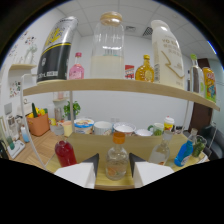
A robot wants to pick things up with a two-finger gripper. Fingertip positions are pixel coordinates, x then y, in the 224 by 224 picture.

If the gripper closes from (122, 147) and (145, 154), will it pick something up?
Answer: No

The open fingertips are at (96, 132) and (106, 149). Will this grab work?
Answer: No

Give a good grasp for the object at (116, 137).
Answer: [[100, 150], [133, 153]]

